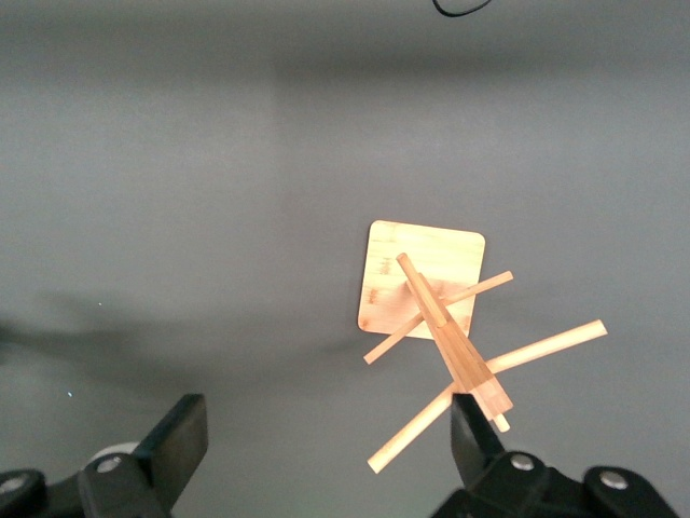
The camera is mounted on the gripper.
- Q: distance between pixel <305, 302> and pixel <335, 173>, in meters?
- That's roughly 0.191 meters.
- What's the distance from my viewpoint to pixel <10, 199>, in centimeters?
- Around 59.4 centimeters.
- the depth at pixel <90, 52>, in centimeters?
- Estimated at 56.1 centimeters.
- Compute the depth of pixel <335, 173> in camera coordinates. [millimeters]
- Approximately 583 millimeters.
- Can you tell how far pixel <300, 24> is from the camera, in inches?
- 21.7 inches, roughly.
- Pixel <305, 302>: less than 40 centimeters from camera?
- no
